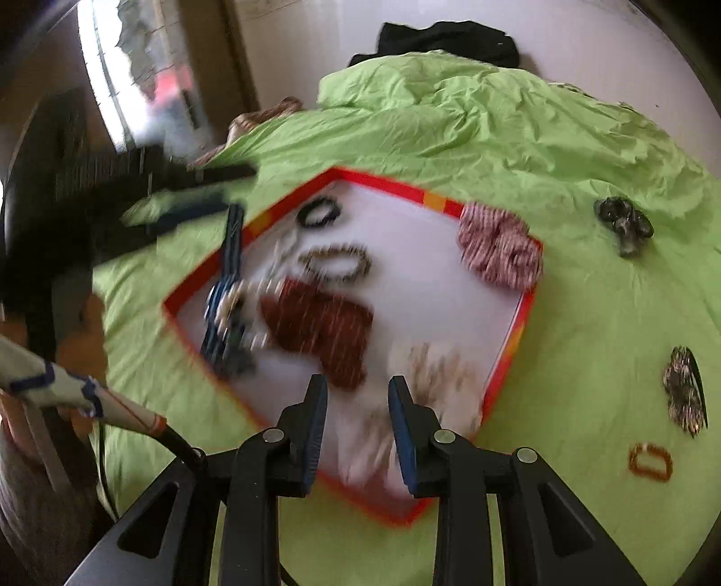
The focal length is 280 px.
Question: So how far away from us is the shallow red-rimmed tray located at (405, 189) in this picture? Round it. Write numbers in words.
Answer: Twenty-eight centimetres

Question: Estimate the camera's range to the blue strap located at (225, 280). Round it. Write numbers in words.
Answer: Twenty-four centimetres

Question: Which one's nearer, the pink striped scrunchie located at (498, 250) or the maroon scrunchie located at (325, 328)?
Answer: The maroon scrunchie

